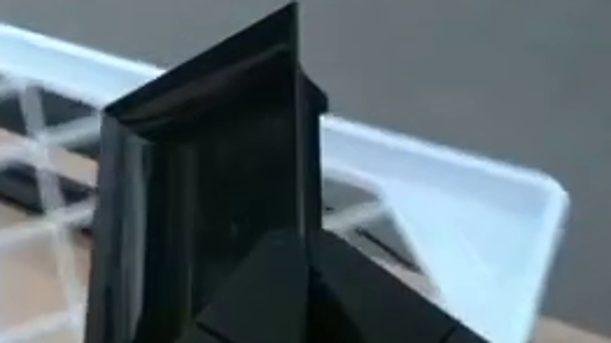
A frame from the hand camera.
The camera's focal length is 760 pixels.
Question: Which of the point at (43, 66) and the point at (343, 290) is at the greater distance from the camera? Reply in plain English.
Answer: The point at (43, 66) is farther.

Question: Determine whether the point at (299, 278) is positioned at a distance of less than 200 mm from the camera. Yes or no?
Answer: Yes

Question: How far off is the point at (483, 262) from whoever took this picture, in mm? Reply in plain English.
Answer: The point at (483, 262) sits about 230 mm away.

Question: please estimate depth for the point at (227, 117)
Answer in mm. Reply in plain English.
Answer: The point at (227, 117) sits about 150 mm away.

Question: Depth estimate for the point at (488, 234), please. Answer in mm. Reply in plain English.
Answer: Roughly 235 mm from the viewpoint.

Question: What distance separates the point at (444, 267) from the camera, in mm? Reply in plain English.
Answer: I'd say 229 mm.

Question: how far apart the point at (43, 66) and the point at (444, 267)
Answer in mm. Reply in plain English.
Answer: 162 mm or so.

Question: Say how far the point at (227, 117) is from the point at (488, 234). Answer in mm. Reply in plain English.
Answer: 114 mm

